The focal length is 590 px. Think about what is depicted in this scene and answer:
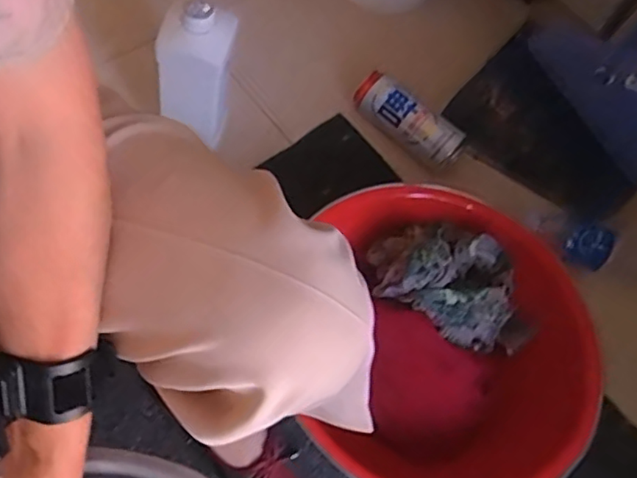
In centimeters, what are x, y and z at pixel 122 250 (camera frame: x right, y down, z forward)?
(-10.3, 0.6, 29.7)

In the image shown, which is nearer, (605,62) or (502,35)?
(605,62)

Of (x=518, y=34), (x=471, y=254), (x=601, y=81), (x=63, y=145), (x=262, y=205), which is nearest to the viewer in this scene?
(x=63, y=145)

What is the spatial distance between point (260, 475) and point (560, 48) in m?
0.659

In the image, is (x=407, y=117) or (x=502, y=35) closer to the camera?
(x=407, y=117)

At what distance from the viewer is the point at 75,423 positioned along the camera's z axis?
0.312 m

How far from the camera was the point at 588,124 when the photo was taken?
2.782 ft

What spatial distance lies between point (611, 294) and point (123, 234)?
78.5cm

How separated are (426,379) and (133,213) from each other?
0.469 m

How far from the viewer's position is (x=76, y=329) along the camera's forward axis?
0.295 metres

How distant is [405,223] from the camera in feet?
2.461

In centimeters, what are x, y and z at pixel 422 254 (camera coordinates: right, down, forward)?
(11.2, 1.7, 68.5)

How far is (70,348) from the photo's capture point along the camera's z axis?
29.8 centimetres

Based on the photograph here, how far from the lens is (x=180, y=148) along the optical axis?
0.327 m

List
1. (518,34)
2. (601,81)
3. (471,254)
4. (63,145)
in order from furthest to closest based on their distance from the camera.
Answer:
(518,34)
(601,81)
(471,254)
(63,145)

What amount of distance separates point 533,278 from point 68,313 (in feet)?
1.799

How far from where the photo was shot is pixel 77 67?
0.820ft

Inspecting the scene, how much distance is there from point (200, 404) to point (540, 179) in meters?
0.744

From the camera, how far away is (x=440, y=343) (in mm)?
679

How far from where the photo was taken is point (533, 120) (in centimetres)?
90.8

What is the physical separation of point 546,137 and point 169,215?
73.9 centimetres

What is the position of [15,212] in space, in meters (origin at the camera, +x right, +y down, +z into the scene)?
(-0.145, -0.013, 0.267)
